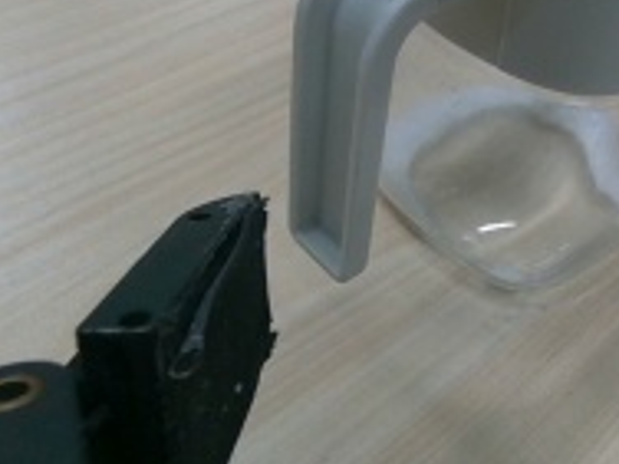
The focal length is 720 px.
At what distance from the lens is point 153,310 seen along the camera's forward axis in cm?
7.3

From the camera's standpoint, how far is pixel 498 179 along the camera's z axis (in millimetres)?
216

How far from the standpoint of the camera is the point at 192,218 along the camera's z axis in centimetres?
9.6

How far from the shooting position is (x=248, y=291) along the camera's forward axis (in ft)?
0.311

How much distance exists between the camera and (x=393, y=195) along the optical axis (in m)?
0.208

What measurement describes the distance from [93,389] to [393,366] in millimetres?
112

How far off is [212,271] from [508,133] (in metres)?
0.170

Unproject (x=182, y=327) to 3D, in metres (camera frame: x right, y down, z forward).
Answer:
(-0.012, 0.009, 0.075)

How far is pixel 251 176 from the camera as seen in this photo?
22.1 cm

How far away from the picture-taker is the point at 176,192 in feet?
0.713

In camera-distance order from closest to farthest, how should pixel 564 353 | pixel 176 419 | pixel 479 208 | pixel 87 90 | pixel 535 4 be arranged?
pixel 176 419
pixel 535 4
pixel 564 353
pixel 479 208
pixel 87 90

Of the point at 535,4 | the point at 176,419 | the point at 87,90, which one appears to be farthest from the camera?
the point at 87,90

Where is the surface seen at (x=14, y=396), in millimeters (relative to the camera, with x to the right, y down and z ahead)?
(-26, 15, 71)

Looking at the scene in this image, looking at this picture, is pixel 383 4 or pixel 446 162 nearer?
pixel 383 4

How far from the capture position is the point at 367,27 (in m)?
0.126

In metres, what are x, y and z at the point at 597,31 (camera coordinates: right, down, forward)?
(0.053, -0.037, 0.124)

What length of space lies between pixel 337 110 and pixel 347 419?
0.072 meters

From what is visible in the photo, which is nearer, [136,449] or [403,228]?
[136,449]

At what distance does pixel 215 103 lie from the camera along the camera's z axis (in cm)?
24.4

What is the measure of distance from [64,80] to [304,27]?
0.480 feet

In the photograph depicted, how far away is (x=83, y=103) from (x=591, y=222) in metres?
0.166

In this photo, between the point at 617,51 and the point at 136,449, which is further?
the point at 617,51
